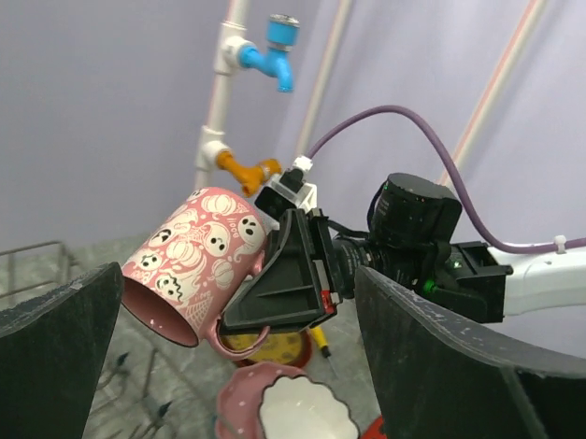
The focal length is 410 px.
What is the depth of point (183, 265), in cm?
29.9
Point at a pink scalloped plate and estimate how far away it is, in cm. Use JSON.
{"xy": [239, 397], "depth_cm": 55.9}
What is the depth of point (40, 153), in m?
0.67
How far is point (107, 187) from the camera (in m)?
0.80
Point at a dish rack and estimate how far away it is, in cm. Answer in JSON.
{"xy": [132, 422], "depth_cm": 52.5}
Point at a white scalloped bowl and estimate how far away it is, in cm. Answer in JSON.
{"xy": [303, 416], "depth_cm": 53.3}
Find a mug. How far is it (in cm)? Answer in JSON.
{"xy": [187, 268], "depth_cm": 29.9}
